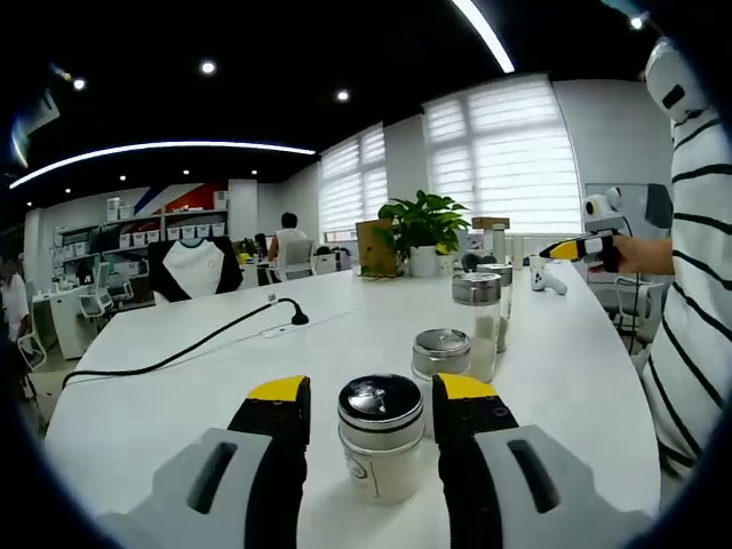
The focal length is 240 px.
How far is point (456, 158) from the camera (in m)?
2.383
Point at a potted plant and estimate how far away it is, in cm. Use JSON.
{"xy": [426, 223], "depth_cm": 92.5}
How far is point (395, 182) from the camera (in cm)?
298.0
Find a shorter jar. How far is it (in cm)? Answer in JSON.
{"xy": [380, 405], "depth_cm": 9.5}
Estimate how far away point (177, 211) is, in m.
3.440
